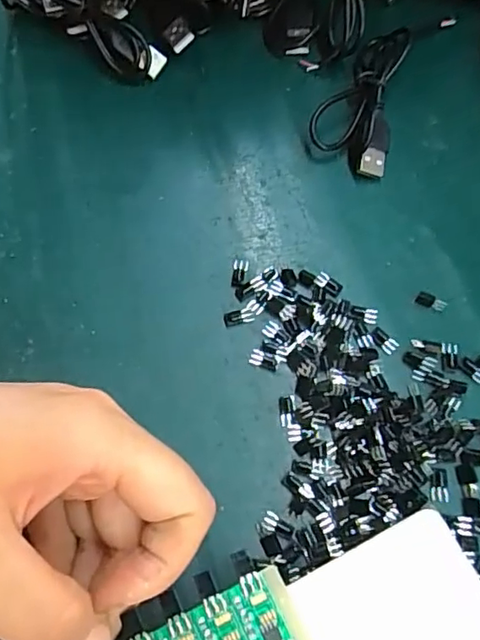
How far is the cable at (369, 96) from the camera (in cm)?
28.5
